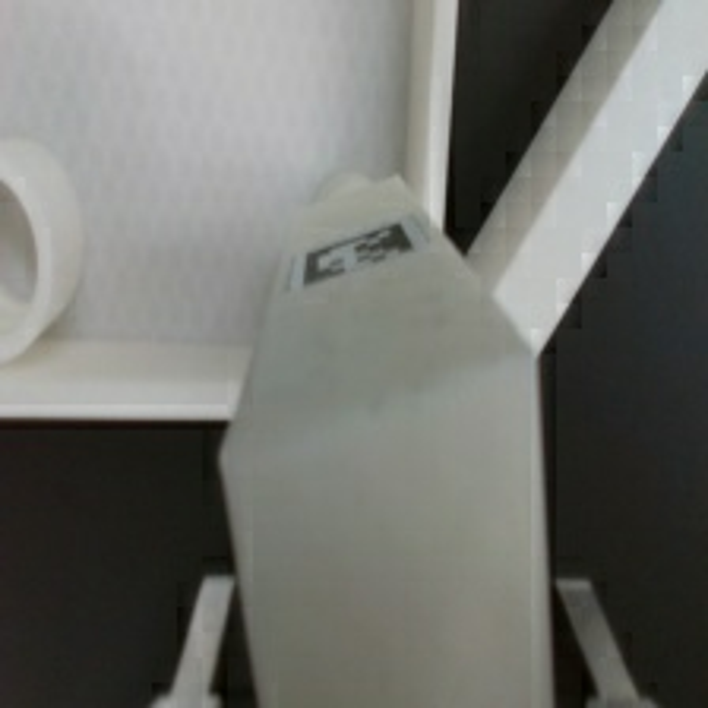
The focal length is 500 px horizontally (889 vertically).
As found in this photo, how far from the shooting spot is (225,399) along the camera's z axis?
164 millimetres

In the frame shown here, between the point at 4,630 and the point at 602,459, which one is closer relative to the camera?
the point at 4,630

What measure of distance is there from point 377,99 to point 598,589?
0.476 ft

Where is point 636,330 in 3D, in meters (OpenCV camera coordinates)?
(0.108, -0.004, 0.195)

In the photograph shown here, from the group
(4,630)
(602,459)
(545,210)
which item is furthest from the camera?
(602,459)

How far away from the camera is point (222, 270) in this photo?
0.169 meters

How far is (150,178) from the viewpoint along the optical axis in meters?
0.162

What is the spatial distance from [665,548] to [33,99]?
253mm

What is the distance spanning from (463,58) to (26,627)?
7.49 inches

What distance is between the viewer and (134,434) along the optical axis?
0.172 meters

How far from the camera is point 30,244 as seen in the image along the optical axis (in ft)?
0.522

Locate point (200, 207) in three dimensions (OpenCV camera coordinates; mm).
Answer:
(-52, -26, 165)

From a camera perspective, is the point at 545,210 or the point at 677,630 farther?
the point at 677,630

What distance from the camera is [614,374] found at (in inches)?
7.74

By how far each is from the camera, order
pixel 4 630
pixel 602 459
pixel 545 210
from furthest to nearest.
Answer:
pixel 602 459 → pixel 4 630 → pixel 545 210

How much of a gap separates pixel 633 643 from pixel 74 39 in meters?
0.248

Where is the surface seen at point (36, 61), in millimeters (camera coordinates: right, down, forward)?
(-99, -49, 153)

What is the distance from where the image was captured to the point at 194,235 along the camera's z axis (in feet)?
0.545

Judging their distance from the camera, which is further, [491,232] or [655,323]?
[655,323]

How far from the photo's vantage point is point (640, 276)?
0.193m

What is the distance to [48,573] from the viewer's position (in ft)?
0.576

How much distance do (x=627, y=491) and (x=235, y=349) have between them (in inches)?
6.25
